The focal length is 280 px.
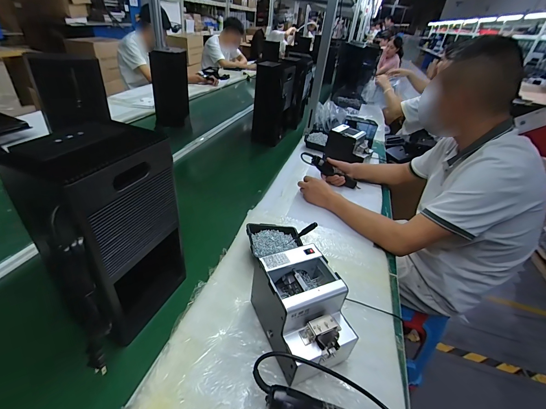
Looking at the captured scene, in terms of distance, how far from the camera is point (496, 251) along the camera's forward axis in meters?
0.758

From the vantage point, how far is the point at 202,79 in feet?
7.642

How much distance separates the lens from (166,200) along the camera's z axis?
50.4 centimetres

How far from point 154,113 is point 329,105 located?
0.944 meters

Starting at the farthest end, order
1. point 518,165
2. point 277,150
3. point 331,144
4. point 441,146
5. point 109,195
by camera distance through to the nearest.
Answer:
point 277,150 > point 331,144 > point 441,146 > point 518,165 > point 109,195

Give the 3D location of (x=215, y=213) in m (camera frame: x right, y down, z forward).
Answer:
(-0.191, 0.031, 0.924)

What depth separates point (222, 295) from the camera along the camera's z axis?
23.65 inches

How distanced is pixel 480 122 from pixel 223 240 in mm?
747

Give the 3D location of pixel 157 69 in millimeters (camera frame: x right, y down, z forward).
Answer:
(-572, -668, 1370)

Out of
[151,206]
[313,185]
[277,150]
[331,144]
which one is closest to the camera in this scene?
[151,206]

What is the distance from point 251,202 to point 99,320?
2.016 ft

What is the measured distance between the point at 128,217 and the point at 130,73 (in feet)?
7.676

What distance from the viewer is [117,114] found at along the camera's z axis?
1521 mm

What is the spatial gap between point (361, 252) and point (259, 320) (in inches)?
14.18

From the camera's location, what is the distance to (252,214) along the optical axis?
2.804ft

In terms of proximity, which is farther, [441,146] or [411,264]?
[441,146]

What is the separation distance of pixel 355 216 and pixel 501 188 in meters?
0.351

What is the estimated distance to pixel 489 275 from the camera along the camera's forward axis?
809 mm

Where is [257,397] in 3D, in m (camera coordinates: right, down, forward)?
(-0.026, 0.315, 0.451)

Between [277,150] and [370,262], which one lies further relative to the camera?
[277,150]

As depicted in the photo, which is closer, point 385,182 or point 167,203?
point 167,203

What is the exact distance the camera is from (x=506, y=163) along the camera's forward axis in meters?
0.630

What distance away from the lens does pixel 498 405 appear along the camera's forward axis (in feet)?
3.919
